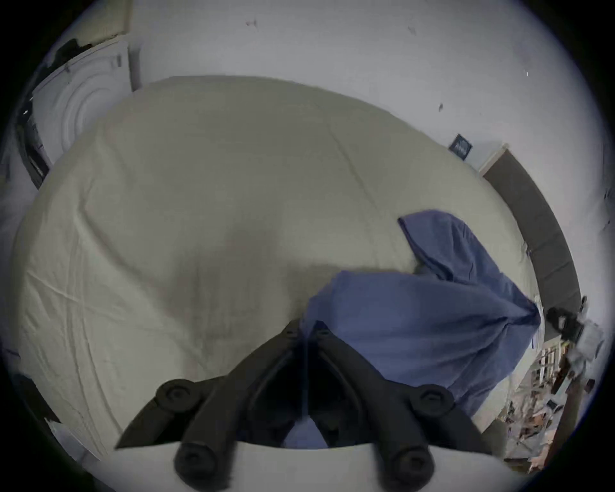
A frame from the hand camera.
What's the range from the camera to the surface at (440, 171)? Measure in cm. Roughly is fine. It's about 47 cm away.
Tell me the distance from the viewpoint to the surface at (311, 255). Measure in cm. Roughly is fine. Depth: 19 cm.
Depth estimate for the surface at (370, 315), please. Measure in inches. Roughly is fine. Around 7 in.
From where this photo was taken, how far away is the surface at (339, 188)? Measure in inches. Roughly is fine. That's 10 in.
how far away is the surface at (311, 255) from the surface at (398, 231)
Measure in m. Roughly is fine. approx 0.15 m
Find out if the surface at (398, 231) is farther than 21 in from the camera no
